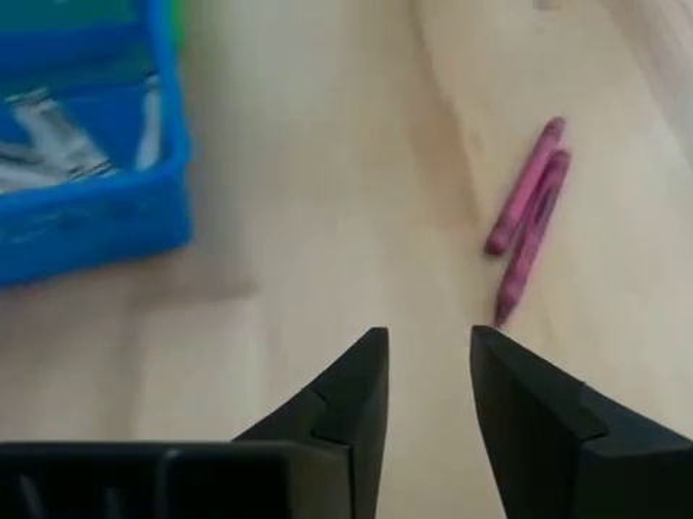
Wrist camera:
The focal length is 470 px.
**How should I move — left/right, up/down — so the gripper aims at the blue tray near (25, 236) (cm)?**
left: 12.0, up: 1.4

